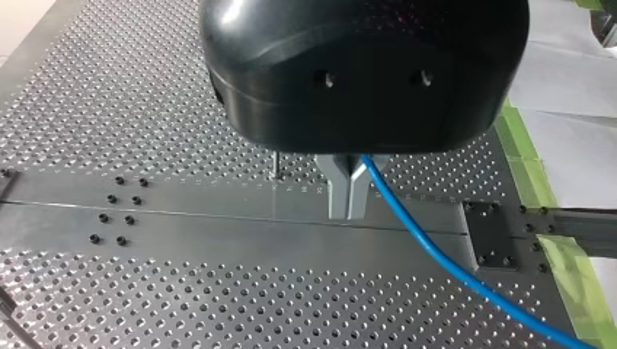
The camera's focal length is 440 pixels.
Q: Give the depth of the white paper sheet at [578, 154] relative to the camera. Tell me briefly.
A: 26.5 inches.
